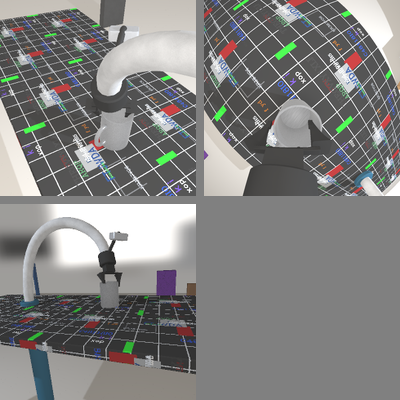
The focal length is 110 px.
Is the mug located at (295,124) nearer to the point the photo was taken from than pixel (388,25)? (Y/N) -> Y
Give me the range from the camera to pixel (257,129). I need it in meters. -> 0.255 m
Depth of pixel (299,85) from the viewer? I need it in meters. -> 0.256 m
